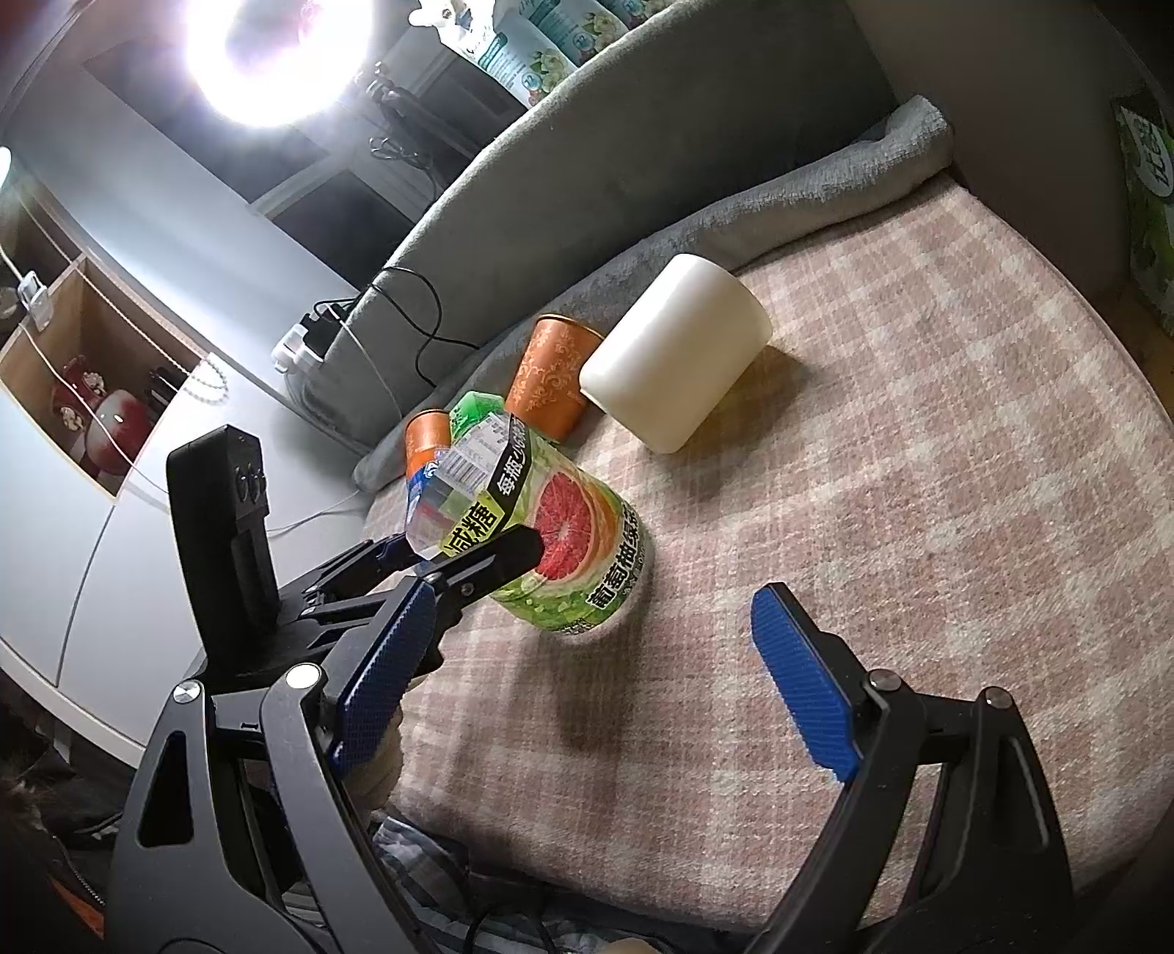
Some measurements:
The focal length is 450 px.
Would a camera move just long enough to touch the white cup at pixel <687, 339> be too short to touch the orange patterned cup at pixel <544, 395>?
Answer: Yes.
Suppose someone stood far beyond both objects, looking straight back toward the camera. Which would be farther from them, the orange patterned cup at pixel <544, 395> or the white cup at pixel <687, 339>?
Answer: The white cup.
